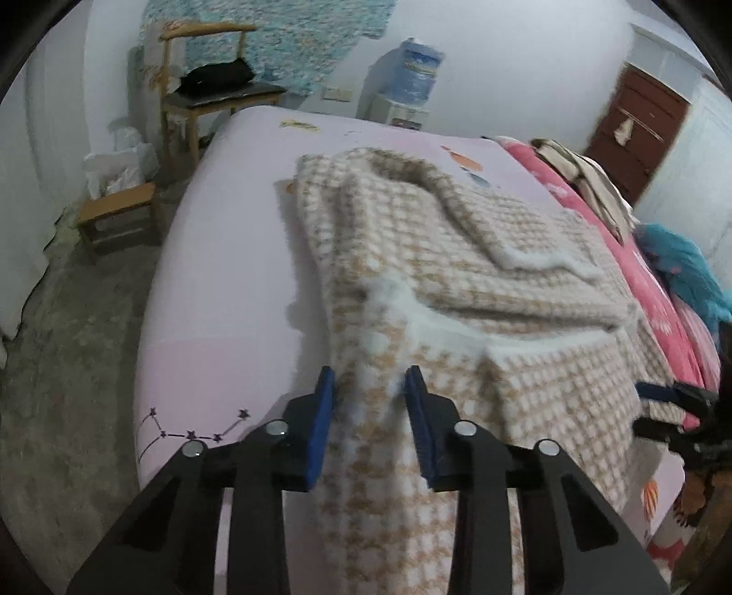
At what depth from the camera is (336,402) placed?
115mm

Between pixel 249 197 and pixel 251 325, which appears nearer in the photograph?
pixel 251 325

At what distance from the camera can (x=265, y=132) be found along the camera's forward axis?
0.978 feet

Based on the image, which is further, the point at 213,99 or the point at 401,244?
the point at 213,99

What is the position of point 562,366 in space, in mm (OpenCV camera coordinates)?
(131, 39, 152)

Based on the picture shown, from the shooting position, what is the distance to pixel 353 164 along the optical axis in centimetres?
22.3

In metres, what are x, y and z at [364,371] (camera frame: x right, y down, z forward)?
(0.000, 0.025, 0.110)

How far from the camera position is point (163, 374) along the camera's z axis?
0.117m

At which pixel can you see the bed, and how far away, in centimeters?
(219, 293), 15.4 centimeters

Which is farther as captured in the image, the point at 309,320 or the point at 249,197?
the point at 249,197

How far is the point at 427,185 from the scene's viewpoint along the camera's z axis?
0.234m

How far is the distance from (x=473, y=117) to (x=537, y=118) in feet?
2.130

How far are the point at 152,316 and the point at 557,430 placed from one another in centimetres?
25.5

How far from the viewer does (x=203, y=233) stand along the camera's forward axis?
179mm

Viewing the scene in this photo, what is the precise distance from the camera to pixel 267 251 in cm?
18.3

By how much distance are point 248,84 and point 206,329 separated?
3.604ft

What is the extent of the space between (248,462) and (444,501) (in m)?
0.092

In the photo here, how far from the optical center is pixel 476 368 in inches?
5.55
